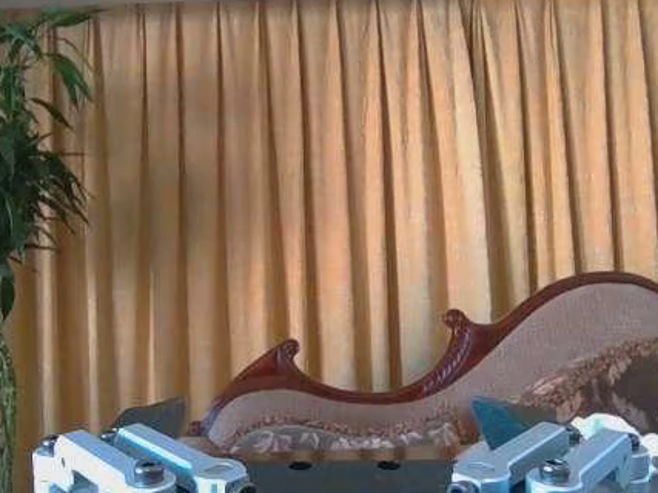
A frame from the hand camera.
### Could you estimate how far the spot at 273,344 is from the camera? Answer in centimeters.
Looks like 249.2 centimeters.

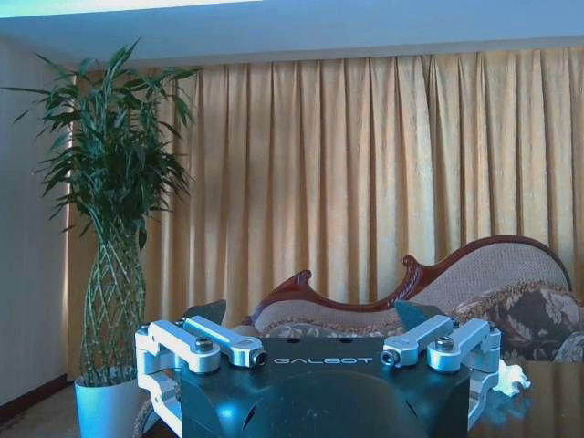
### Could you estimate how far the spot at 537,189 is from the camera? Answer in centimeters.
Looks like 238.8 centimeters.

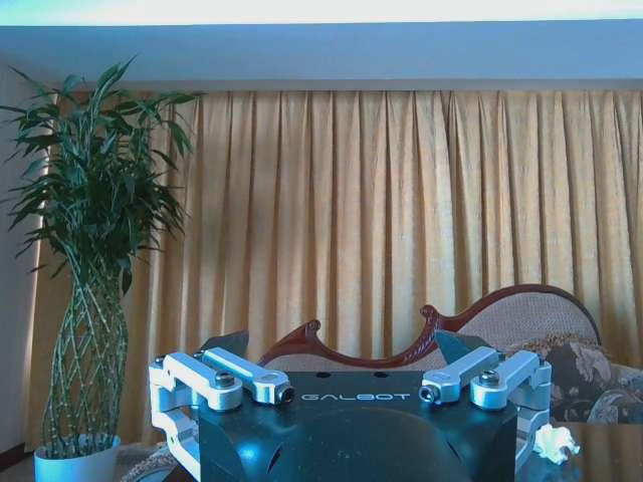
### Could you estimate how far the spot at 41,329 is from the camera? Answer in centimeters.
Looks like 246.6 centimeters.

